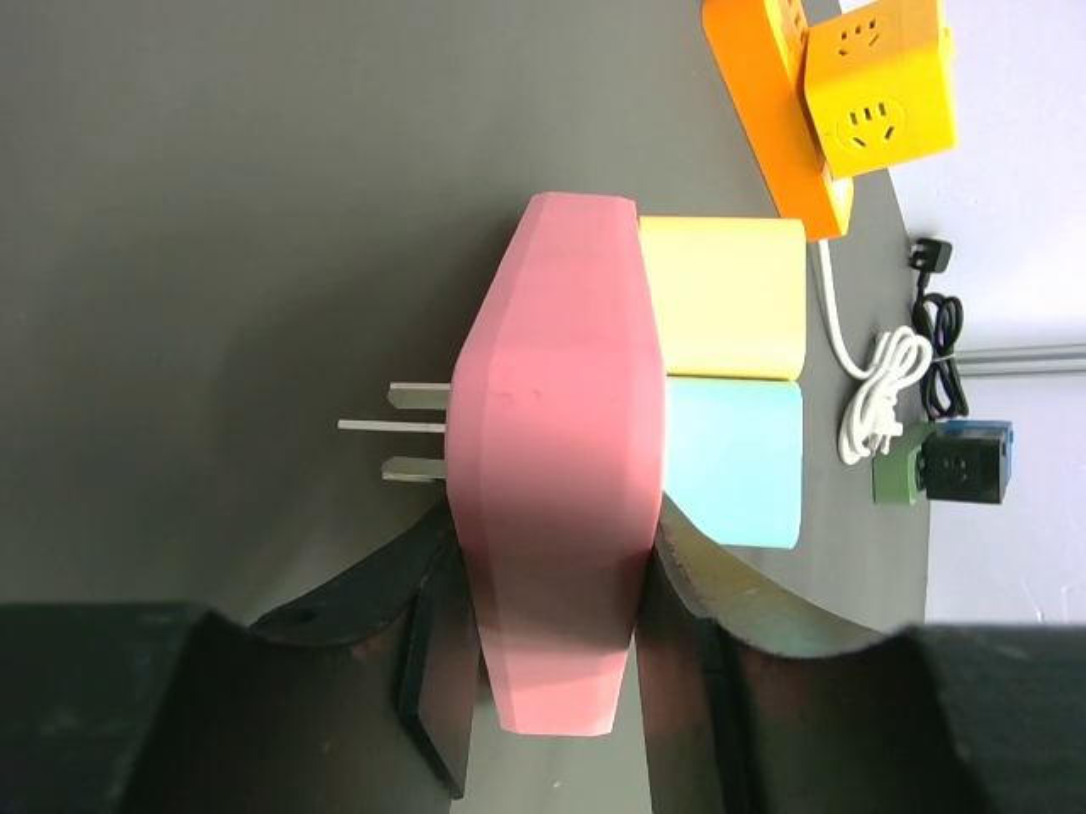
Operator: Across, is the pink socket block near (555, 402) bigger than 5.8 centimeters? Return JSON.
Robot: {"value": false}
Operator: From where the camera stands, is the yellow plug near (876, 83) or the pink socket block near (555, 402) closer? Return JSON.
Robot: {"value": "pink socket block"}
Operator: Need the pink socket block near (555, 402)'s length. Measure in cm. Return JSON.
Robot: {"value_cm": 13.5}
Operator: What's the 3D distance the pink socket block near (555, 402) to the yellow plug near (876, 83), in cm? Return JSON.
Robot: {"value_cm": 29.6}
